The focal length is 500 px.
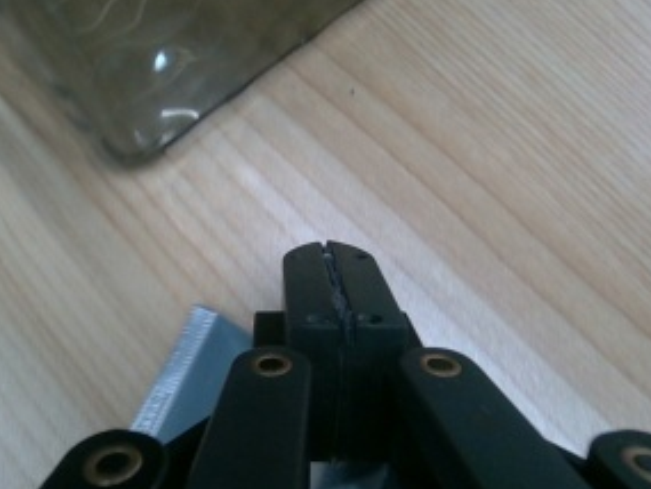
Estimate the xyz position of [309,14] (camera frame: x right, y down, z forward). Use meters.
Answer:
(-0.004, -0.060, 0.130)

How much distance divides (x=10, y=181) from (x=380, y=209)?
0.313 feet

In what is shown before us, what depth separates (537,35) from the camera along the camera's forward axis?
145 millimetres

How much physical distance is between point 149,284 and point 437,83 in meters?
0.092

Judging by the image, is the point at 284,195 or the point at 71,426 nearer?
the point at 71,426

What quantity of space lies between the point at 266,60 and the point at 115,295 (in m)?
0.071

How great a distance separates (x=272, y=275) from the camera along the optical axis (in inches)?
4.64

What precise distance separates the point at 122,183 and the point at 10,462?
0.069 m

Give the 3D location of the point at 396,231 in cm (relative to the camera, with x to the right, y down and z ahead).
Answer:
(1.7, -0.3, 12.3)

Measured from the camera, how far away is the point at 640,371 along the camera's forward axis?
116mm

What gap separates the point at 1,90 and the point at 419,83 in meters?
0.115

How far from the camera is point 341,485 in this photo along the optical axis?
0.078 m

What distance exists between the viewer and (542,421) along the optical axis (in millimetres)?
111

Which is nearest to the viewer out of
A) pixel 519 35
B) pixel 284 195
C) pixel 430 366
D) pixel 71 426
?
pixel 430 366

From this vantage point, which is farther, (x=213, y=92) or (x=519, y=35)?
(x=519, y=35)

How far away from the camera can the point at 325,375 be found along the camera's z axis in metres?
0.075

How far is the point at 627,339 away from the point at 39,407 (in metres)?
0.133

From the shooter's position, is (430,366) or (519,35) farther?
(519,35)

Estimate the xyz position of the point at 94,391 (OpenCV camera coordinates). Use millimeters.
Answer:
(-52, 33, 107)

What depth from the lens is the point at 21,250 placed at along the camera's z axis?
116mm

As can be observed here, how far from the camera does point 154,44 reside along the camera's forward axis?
96 millimetres

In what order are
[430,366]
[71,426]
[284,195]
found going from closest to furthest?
[430,366]
[71,426]
[284,195]

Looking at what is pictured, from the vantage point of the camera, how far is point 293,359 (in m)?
0.071
